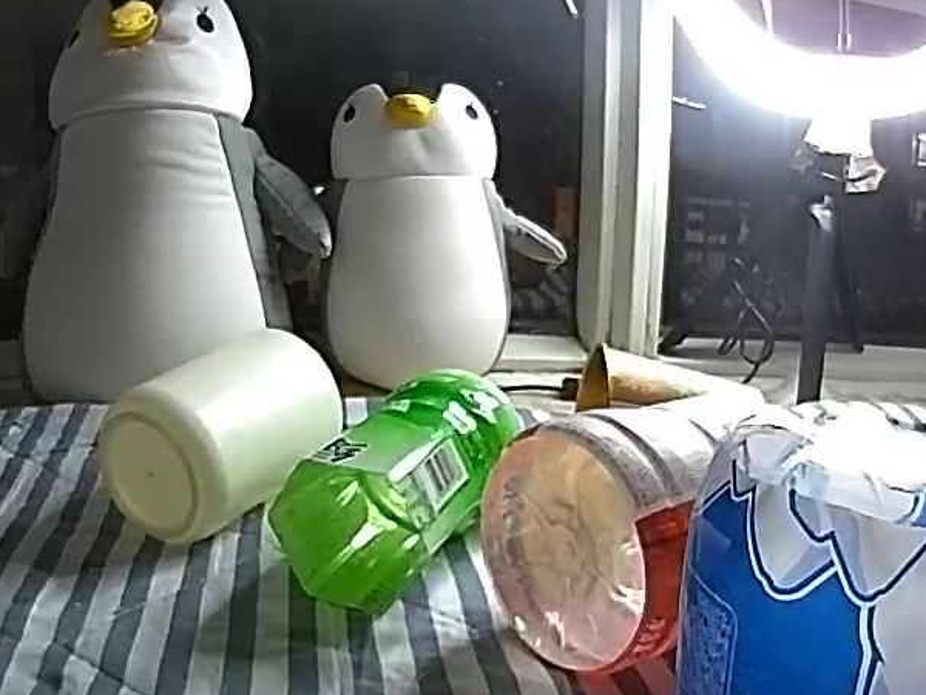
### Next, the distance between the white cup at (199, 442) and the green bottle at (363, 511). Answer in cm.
Around 8.5 centimeters.

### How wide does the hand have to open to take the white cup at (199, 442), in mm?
That'd be about 69 millimeters.

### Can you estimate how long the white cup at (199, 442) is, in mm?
Best guess, 116 millimeters.

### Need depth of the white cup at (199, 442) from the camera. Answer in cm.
38.2 centimeters from the camera.

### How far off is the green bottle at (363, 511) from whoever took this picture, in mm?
The green bottle at (363, 511) sits about 336 millimeters away.

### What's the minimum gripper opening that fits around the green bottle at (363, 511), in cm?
It measures about 5.5 centimeters.

